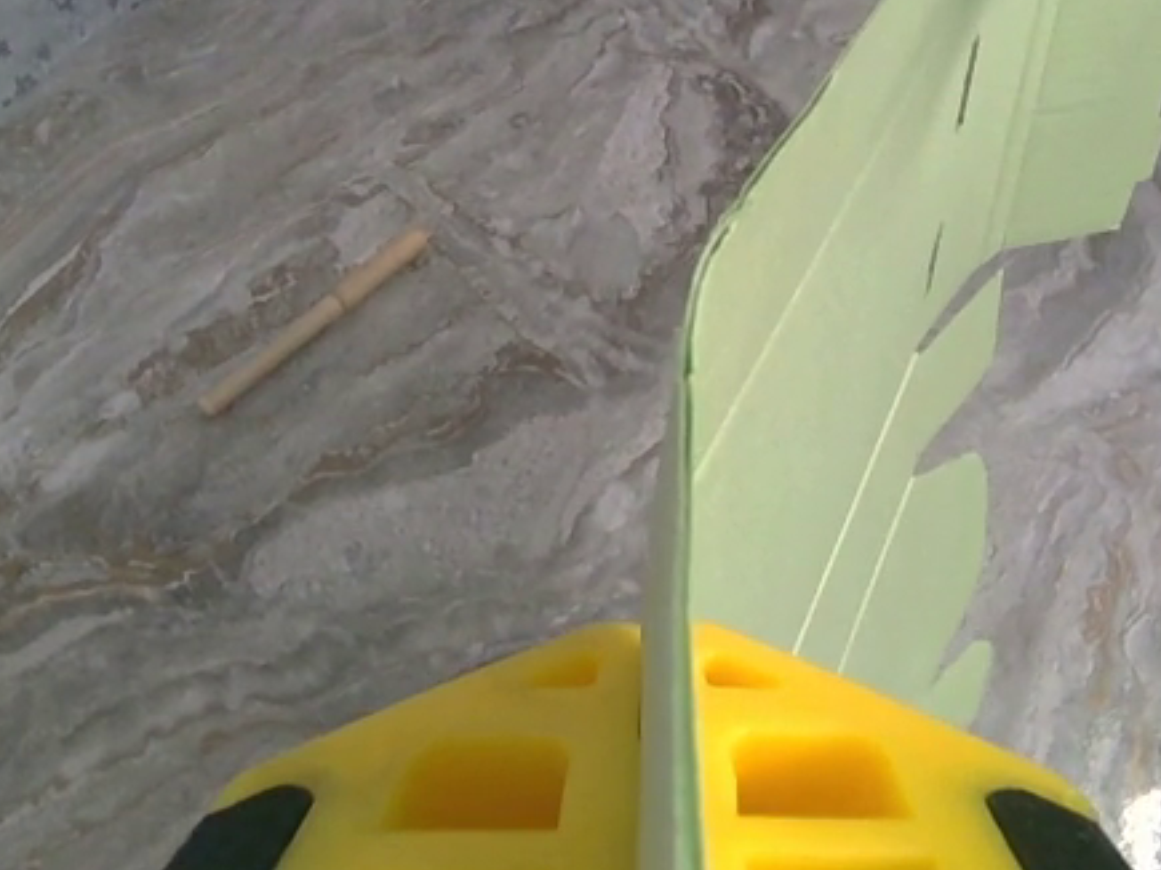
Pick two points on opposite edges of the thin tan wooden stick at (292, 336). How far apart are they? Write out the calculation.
Actual span ≈ 14.4 cm
Edge pixels: (201, 409), (425, 232)
Apparent span = √((425 - 201)² + (409 - 232)²) = 285 px
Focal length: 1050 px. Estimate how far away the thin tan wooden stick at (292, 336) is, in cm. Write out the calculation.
Depth = focal length × actual span / apparent span = 1050 × 14.4 / 285 = 53.1 cm
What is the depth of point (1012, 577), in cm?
43.8
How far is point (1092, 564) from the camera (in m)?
0.444
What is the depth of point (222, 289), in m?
0.516
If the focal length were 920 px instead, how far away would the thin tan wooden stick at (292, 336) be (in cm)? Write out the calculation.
Depth = focal length × actual span / apparent span = 920 × 14.4 / 285 = 46.5 cm
